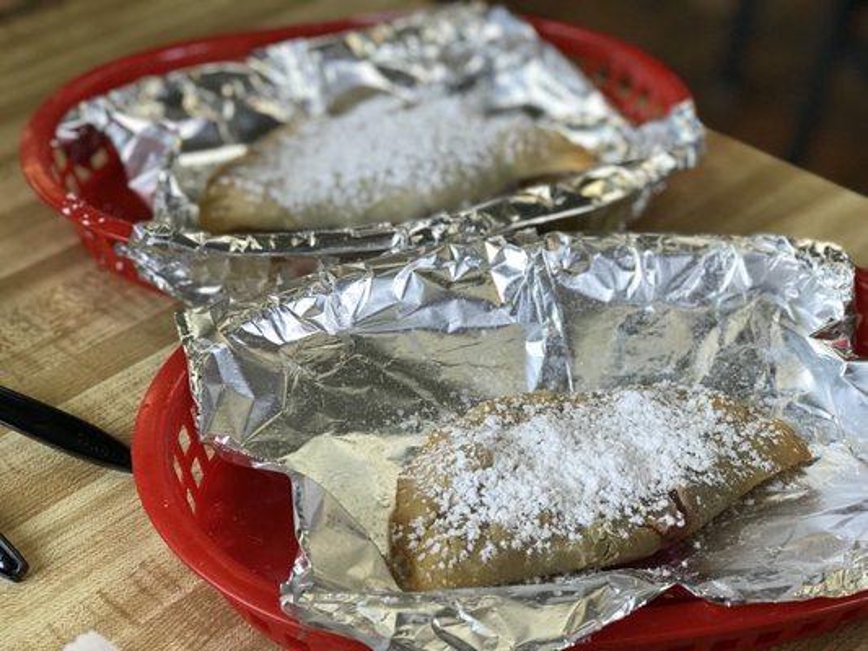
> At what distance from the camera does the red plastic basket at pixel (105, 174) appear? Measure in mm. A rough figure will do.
562
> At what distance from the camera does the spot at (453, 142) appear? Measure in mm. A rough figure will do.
548
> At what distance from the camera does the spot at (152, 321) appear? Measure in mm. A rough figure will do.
501
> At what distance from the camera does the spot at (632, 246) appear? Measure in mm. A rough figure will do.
470
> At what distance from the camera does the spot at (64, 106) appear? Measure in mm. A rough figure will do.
559
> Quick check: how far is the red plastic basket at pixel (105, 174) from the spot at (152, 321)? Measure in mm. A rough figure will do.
85
